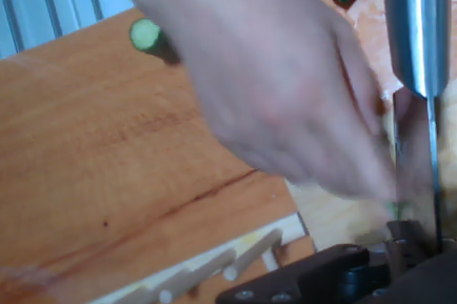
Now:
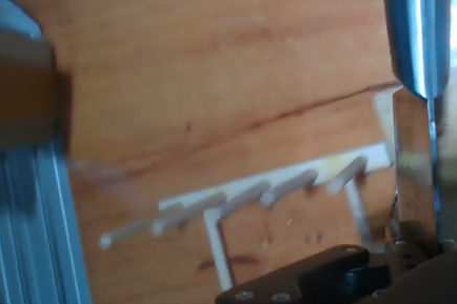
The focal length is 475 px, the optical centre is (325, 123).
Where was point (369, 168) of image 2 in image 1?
[285, 240]
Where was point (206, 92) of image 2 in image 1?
[120, 183]
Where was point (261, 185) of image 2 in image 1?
[182, 272]
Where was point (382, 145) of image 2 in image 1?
[295, 216]
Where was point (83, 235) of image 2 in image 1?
out of view
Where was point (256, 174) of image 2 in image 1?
[178, 261]
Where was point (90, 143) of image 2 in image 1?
[8, 252]
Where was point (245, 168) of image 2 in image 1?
[167, 257]
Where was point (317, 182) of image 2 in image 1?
[236, 262]
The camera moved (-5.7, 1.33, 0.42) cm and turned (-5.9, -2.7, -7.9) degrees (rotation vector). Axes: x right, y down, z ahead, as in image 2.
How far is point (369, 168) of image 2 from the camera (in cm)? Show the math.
Match in image 1: (285, 240)
Lens distortion: small
With the camera's turn undone = (285, 240) rotated by (5.9, 2.7, 7.9) degrees = (296, 184)
Disparity in x = 296 - 369 = -73 px
Pixels from centre = 296 - 325 = -29 px
Depth = (focal length × move right - pixels from centre × move ahead) / disparity = (475 × (-5.7) - (-29) × 0.42) / (-73) = (-2707.5 - (-12.18)) / (-73) = -2695.32 / (-73) = 36.9 cm
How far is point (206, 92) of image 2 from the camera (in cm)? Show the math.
Match in image 1: (120, 183)
Lens distortion: small
With the camera's turn undone = (120, 183) rotated by (5.9, 2.7, 7.9) degrees = (144, 107)
Disparity in x = 144 - 206 = -62 px
Pixels from centre = 144 - 325 = -181 px
Depth = (focal length × move right - pixels from centre × move ahead) / disparity = (475 × (-5.7) - (-181) × 0.42) / (-62) = (-2707.5 - (-76.02)) / (-62) = -2631.48 / (-62) = 42.4 cm
